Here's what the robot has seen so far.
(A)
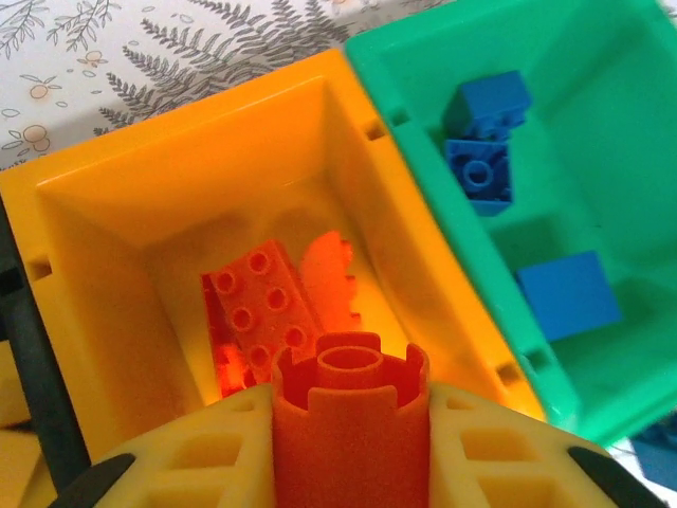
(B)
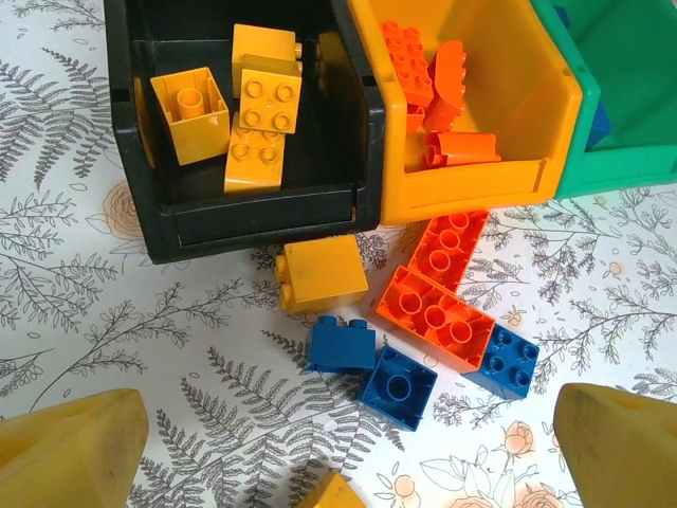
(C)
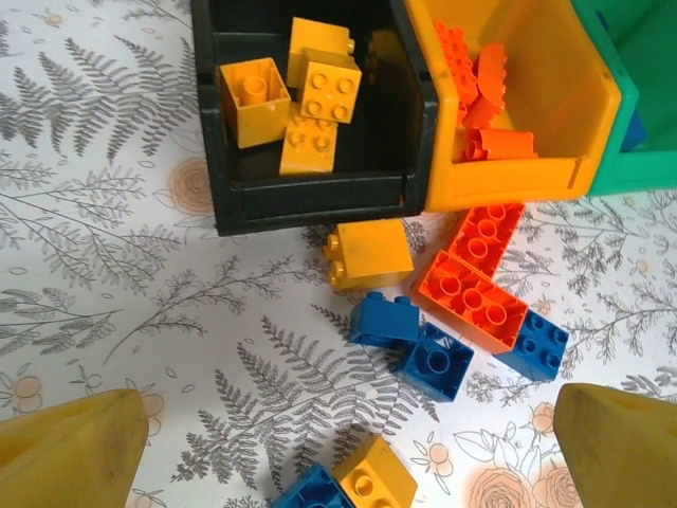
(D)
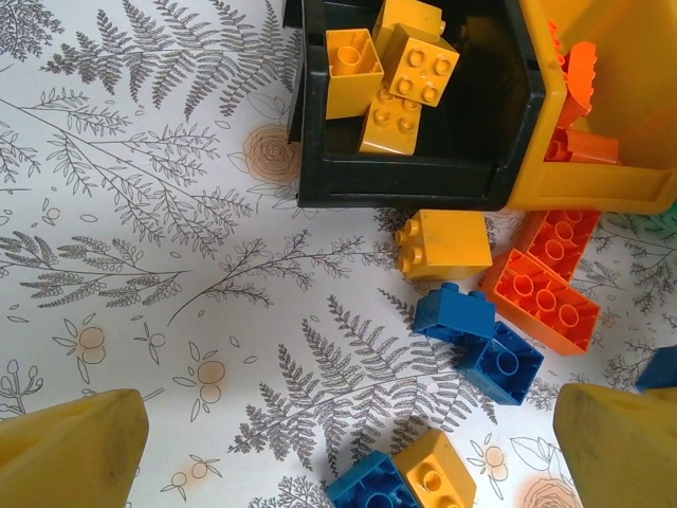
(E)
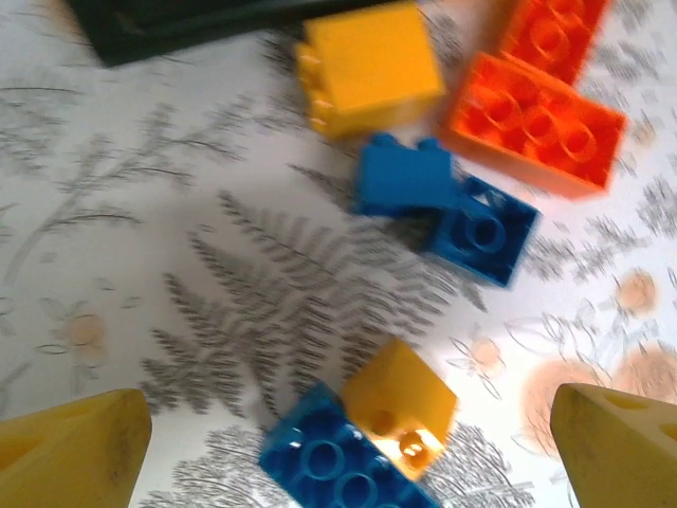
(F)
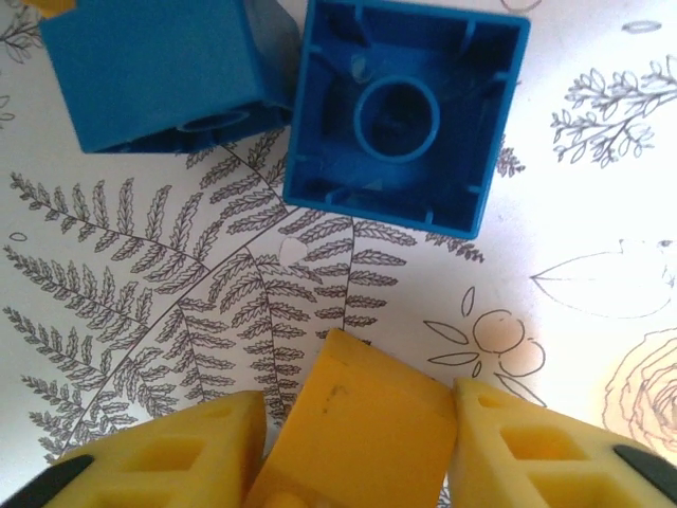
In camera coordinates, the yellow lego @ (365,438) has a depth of 8 centimeters.
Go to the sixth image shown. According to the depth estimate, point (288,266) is 9 centimeters from the camera.
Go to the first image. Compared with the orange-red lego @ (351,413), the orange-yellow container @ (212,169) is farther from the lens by 9 centimeters.
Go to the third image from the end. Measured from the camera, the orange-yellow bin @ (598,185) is 24 centimeters away.
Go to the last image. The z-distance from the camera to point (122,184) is 10 centimeters.
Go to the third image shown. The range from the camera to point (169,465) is 20 centimeters.
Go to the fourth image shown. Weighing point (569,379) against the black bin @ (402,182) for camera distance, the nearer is the black bin @ (402,182).
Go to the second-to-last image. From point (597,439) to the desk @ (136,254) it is 15 centimeters.
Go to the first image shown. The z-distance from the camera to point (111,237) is 16 centimeters.
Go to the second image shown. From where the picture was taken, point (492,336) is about 23 centimeters away.
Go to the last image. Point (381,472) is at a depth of 8 centimeters.
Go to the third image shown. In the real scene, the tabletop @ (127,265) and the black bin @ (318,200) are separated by 11 centimeters, point to point.
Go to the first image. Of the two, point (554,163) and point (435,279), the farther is point (554,163).
